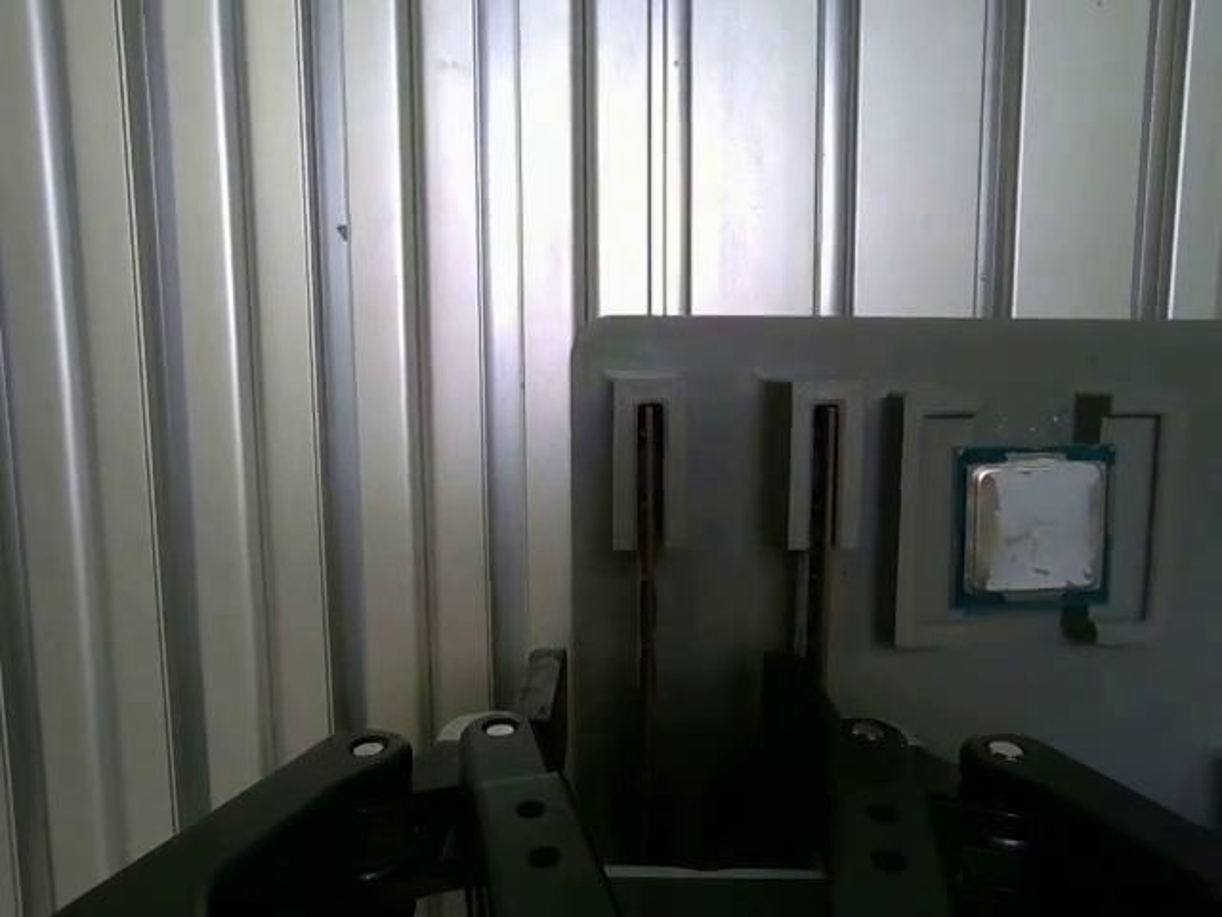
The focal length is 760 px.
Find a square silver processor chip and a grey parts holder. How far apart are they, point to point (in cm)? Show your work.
Square silver processor chip: at (1037, 507), depth ~ 16.5 cm
Grey parts holder: at (923, 390), depth ~ 17.0 cm
Offset in the image plane ~ 3.5 cm
Depth offset = 17.0 - 16.5 = 0.5 cm
Distance = sqrt(offset in the image plane**2 + depth offset**2) = sqrt(3.5**2 + 0.5**2) = 3.5 cm
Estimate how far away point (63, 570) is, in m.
0.18
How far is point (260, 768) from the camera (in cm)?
18.8
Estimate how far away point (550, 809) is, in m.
0.09
